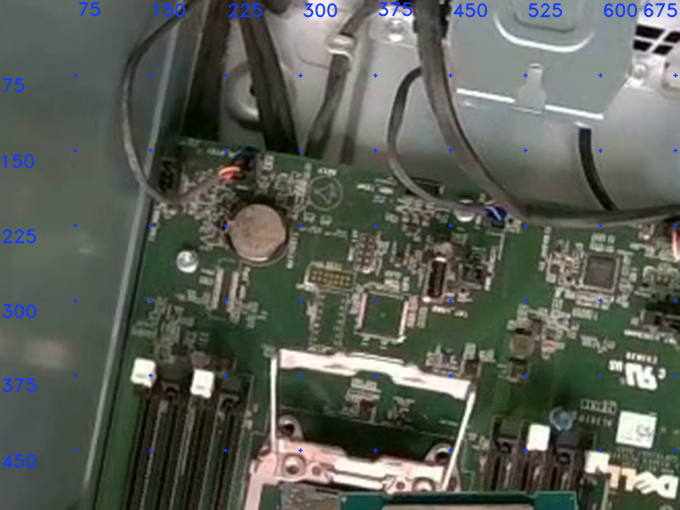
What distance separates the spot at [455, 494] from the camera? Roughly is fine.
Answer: 158 millimetres
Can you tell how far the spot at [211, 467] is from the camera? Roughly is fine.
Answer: 291 millimetres
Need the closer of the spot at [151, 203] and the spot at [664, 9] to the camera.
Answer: The spot at [664, 9]
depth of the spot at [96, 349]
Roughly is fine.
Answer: 280 millimetres
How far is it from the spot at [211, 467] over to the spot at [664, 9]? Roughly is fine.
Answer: 219 millimetres
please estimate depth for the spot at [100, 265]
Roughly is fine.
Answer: 272 millimetres
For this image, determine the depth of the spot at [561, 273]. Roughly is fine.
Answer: 289 millimetres
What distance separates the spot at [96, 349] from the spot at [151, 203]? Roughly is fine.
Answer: 57 millimetres
